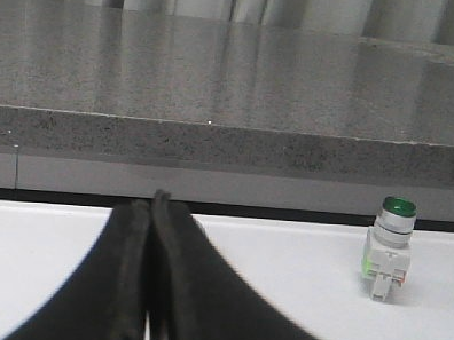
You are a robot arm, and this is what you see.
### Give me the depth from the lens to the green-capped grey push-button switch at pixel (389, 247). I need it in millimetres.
Around 443mm.

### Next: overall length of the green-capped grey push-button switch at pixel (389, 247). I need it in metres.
I make the green-capped grey push-button switch at pixel (389, 247) about 0.084m.

